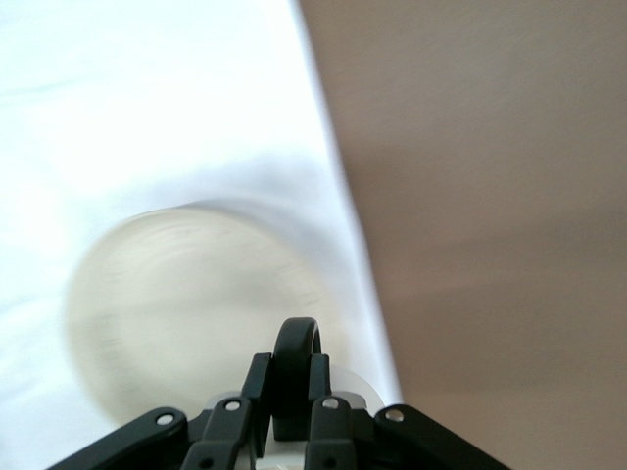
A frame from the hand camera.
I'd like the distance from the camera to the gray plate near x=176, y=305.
320 mm.
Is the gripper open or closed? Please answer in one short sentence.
The gripper appears to be mostly closed, with its fingers brought near each other.
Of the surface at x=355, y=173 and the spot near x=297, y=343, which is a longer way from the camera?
The surface at x=355, y=173.
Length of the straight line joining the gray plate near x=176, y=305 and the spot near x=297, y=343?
185 mm.
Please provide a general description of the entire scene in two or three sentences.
A black gripper extends from the bottom edge of the view, above a round, cream-coloured object that resembles a plate. The round object rests on a bright white surface, while a plain brown surface occupies the right side. The background is noticeably out of focus.
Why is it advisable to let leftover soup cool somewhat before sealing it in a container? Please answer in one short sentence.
Cooling allows steam to escape, which reduces condensation and pressure inside the container.
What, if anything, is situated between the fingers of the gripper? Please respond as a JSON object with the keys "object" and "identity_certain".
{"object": "curved black piece", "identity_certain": false}
